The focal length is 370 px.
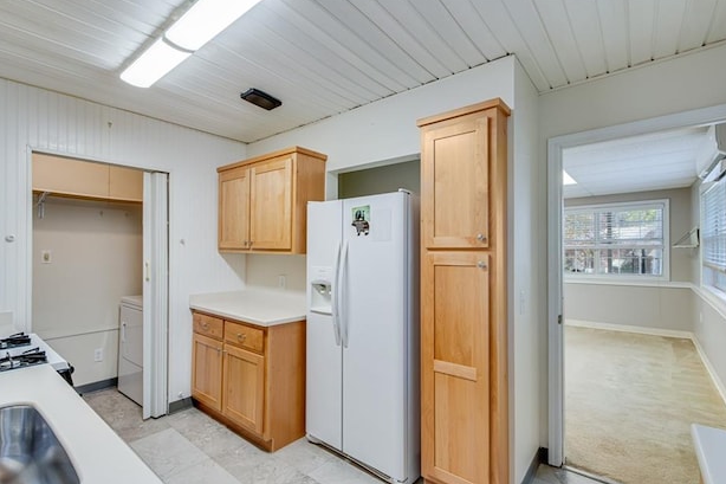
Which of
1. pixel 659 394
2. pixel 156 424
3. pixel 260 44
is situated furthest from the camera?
pixel 659 394

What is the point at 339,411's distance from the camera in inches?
95.1

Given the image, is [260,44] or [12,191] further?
[12,191]

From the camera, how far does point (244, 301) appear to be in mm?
3451

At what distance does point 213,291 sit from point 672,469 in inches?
143

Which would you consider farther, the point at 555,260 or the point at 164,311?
the point at 164,311

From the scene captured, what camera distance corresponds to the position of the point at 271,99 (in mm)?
2617

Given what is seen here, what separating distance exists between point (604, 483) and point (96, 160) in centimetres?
402

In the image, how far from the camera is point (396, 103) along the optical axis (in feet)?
8.40

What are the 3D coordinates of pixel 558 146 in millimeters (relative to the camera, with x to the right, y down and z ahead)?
(1273, -623, 2432)

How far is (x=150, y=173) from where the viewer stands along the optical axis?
3.10 m

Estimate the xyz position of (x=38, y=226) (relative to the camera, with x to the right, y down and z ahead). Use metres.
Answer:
(-2.91, -0.14, 3.30)

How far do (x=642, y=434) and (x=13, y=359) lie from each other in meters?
3.99

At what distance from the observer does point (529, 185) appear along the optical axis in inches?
90.2

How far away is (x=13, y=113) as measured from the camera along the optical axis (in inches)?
93.1

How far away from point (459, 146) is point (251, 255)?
2.44m

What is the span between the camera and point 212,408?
2979 mm

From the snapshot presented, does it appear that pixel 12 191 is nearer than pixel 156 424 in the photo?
Yes

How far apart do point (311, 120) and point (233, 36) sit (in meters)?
1.23

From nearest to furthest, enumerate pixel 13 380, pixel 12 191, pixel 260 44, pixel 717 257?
pixel 13 380 → pixel 260 44 → pixel 12 191 → pixel 717 257

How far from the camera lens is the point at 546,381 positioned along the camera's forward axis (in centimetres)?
244

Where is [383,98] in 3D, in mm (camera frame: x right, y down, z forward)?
(145, -1009, 2627)

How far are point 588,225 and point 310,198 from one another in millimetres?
6290
